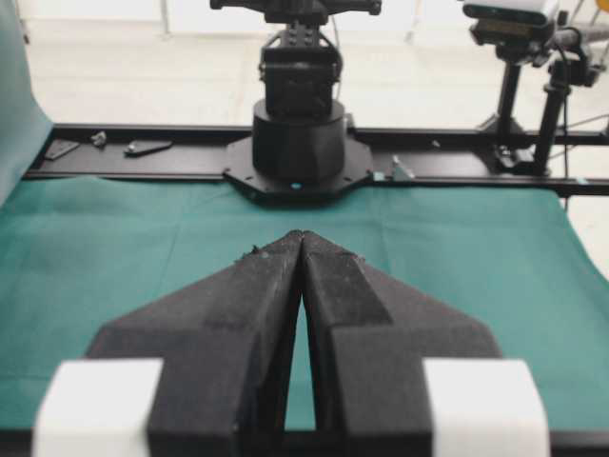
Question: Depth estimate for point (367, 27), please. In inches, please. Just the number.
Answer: 138.2

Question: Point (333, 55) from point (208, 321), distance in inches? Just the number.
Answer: 23.6

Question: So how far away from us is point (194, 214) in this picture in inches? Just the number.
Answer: 26.2

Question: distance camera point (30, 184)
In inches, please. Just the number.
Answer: 27.7

